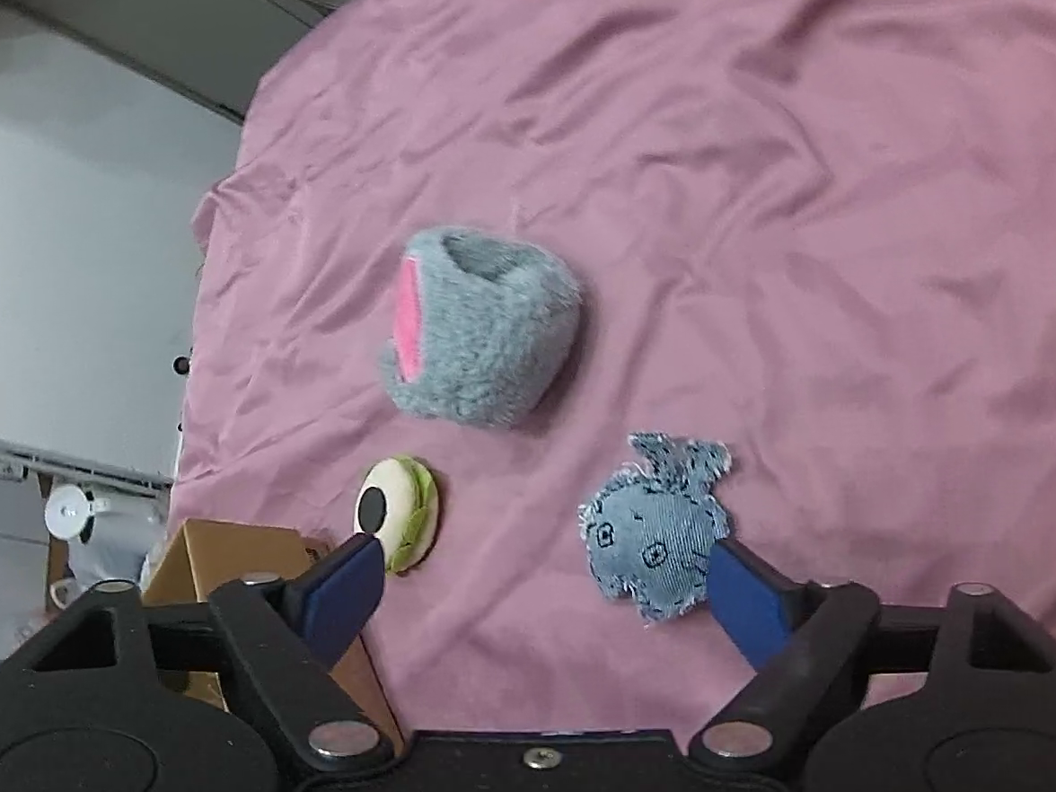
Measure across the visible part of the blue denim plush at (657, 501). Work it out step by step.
Real size ≈ 6.5 cm
Endpoints: (639, 610), (669, 436)
Size in pixels = sqrt((669 - 639)^2 + (610 - 436)^2) = 177 px
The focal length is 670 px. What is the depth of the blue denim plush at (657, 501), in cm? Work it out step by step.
Depth = focal length * real size / size in pixels = 670 * 6.5 / 177 = 24.6 cm
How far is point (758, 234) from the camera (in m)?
0.249
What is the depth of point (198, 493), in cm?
48.9
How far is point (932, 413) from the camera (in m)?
0.195
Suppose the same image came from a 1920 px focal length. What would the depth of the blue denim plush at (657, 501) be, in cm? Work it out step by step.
Depth = focal length * real size / size in pixels = 1920 * 6.5 / 177 = 70.5 cm
